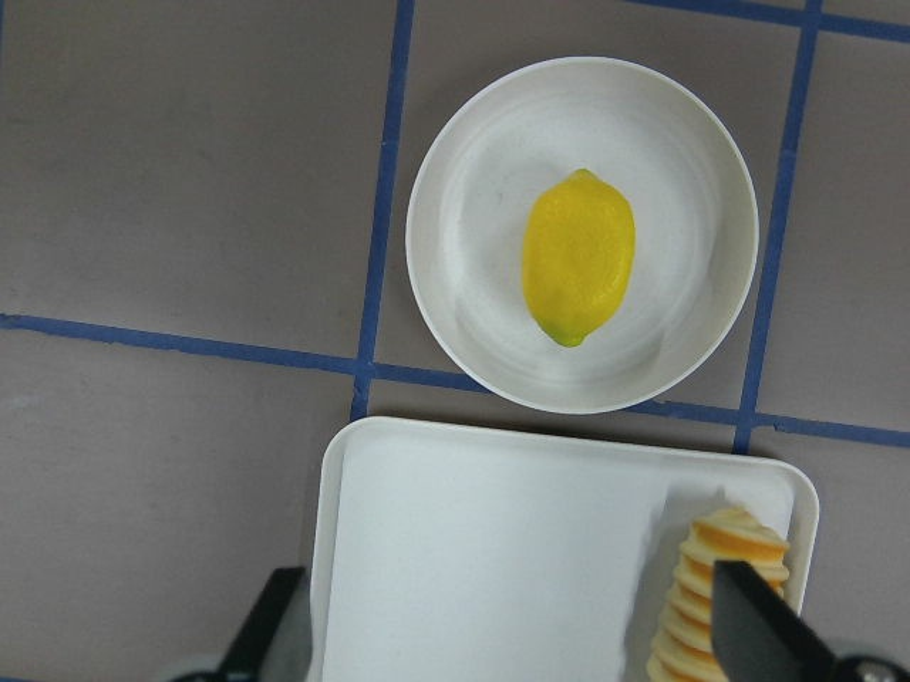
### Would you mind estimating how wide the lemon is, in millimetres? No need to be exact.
56 mm

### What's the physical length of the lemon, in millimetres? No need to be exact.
92 mm

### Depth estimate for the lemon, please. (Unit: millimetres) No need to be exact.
336 mm

